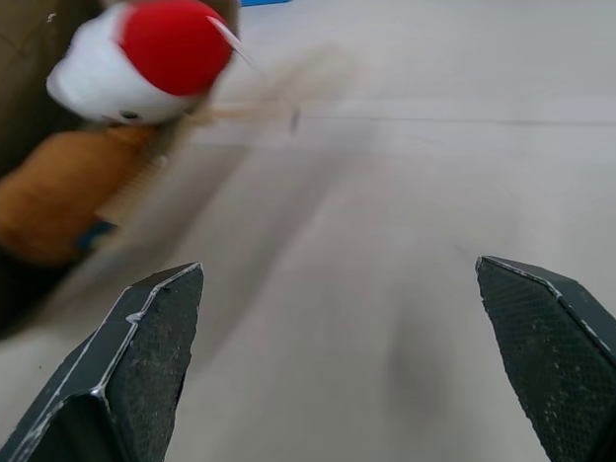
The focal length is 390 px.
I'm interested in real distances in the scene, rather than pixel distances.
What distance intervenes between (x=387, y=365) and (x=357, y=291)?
4.1 centimetres

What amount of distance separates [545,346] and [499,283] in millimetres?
19

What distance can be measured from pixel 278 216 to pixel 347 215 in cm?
4.3

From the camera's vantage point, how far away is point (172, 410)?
0.254 feet

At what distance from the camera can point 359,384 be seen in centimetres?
13.9

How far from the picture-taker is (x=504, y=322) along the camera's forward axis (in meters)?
0.089

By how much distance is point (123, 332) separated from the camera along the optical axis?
64 mm

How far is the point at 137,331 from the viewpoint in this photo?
6.4 cm

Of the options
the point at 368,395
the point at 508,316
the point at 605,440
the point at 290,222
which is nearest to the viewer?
the point at 605,440

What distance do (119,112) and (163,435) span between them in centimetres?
15.8

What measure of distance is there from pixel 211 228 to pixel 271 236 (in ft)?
0.144

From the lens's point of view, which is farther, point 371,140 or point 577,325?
point 371,140

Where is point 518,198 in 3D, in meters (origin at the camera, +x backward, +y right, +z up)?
(-0.176, 0.096, 0.015)

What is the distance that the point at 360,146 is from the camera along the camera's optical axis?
0.246 m

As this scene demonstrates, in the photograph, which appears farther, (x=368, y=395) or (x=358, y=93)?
(x=358, y=93)

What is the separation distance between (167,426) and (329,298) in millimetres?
110

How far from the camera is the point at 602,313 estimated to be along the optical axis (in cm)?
6.6

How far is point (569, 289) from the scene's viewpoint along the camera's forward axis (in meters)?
0.072

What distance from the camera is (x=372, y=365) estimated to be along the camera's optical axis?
142mm

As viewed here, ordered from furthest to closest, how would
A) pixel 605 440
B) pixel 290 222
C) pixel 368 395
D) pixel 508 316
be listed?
pixel 290 222
pixel 368 395
pixel 508 316
pixel 605 440

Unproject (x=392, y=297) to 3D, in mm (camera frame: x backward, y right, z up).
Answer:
(-161, 35, -28)

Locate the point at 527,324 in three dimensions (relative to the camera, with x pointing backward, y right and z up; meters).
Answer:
(-0.080, 0.045, -0.019)

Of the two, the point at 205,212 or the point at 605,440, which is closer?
the point at 605,440
